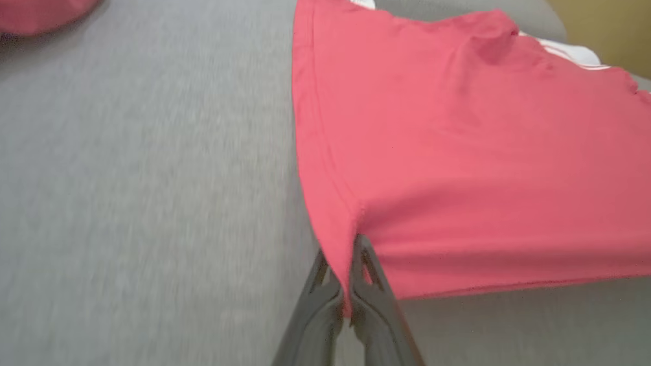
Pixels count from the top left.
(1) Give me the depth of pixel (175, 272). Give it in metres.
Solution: Roughly 0.136 m from the viewpoint.
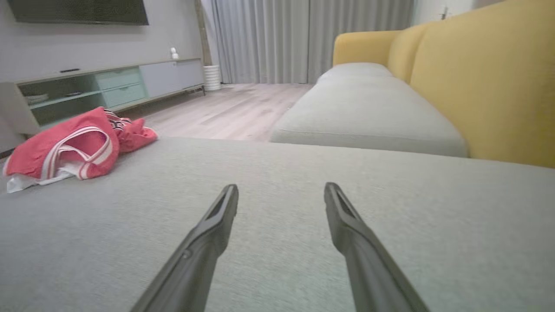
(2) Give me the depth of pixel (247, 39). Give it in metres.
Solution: Roughly 3.505 m from the viewpoint.
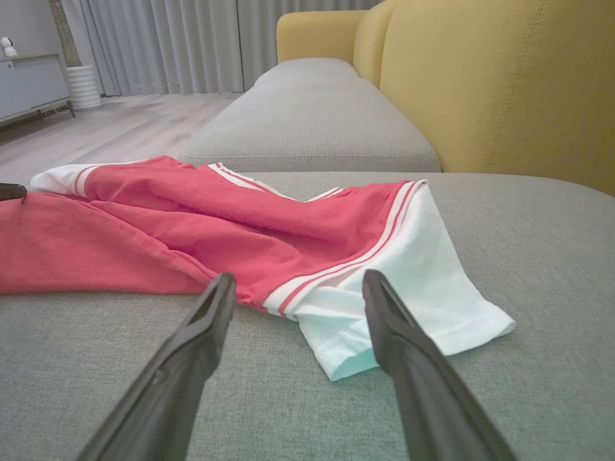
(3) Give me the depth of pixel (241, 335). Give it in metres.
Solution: Roughly 0.187 m from the viewpoint.
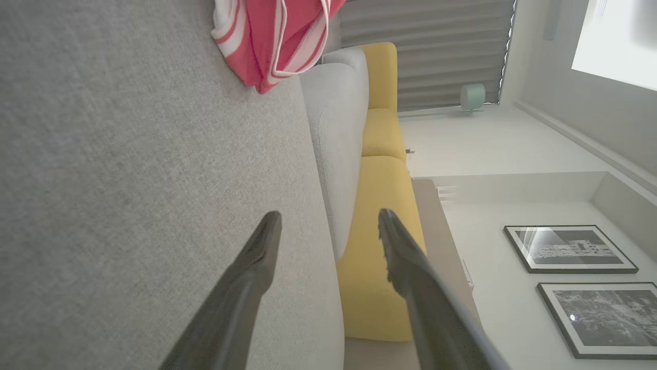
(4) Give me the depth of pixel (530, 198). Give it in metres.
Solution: Roughly 1.998 m from the viewpoint.
